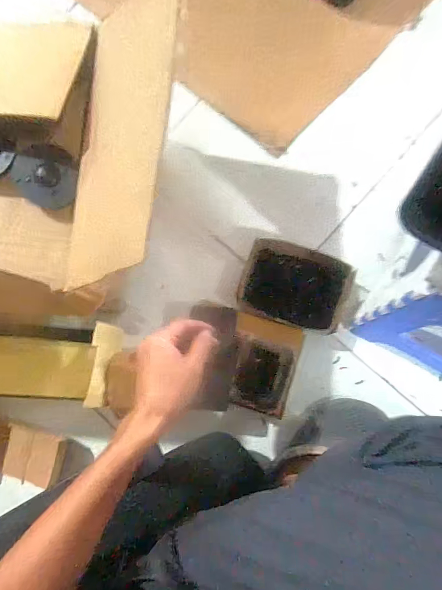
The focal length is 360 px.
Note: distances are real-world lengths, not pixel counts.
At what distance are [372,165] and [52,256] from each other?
590mm

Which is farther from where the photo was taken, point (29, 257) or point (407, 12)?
point (407, 12)

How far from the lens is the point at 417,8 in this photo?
0.816m

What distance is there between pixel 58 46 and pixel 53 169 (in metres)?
0.182

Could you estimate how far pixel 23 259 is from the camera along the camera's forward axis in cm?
55.7

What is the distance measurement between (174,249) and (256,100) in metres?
0.535

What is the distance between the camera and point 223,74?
0.964 meters

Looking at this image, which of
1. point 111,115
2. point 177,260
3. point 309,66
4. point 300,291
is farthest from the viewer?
point 309,66

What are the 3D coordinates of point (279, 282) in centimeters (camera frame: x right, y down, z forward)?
(10.7, -1.9, 64.9)

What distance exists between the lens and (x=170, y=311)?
70.8 cm

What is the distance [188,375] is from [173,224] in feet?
1.337

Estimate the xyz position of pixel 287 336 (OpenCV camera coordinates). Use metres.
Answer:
(0.123, 0.079, 0.648)

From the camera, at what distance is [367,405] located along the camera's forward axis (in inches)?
23.17

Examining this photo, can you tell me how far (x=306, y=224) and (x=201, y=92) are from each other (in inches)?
20.14

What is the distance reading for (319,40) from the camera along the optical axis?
894 millimetres

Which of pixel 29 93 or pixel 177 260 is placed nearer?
pixel 29 93

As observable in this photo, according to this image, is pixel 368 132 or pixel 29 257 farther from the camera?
pixel 368 132

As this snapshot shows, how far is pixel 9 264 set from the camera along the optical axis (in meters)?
0.553

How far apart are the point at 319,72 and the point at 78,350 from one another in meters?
0.867

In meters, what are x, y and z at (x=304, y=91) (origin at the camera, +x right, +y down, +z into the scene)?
(0.215, -0.511, 0.962)

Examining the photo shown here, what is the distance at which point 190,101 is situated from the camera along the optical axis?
2.615 feet

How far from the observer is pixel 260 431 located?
0.620m

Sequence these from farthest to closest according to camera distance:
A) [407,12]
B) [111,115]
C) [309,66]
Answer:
[309,66] → [407,12] → [111,115]
